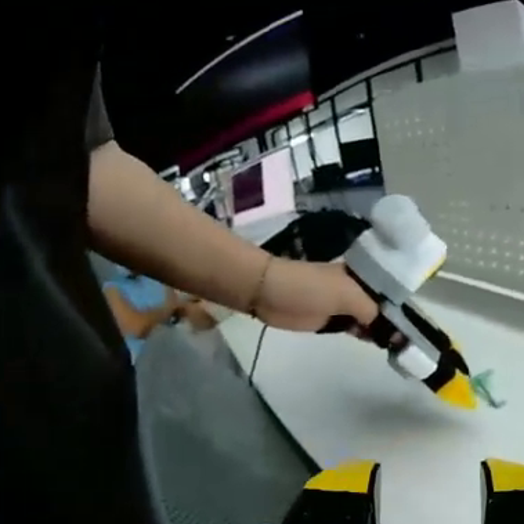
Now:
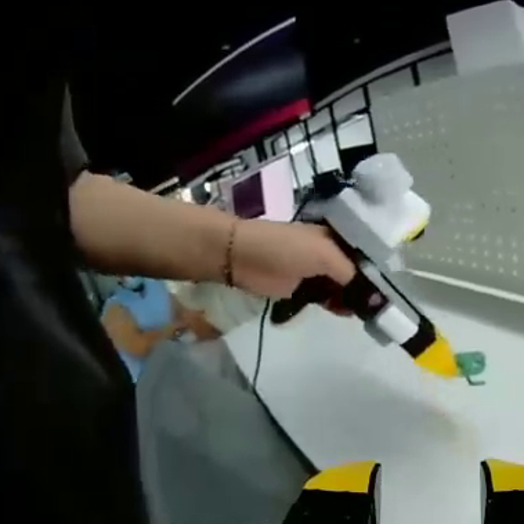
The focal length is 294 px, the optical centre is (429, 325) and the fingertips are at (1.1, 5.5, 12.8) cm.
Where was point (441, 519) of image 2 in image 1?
[438, 512]
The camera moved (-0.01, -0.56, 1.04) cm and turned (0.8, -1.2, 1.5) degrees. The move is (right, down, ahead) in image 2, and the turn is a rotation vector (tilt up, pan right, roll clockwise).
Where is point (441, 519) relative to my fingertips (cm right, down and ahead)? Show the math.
Same point in image 1: (438, 512)
Lens distortion: too large to triangulate
Depth by eye ≈ 21.1 cm
Right of the camera ≈ 1.0 cm
Down from the camera ≈ 16.5 cm
Offset = (right, down, depth) - fingertips = (1.0, 16.5, 21.1) - (1.1, 5.5, 12.8) = (-0.1, 11.0, 8.3) cm
Is that point where the fingertips would close? no
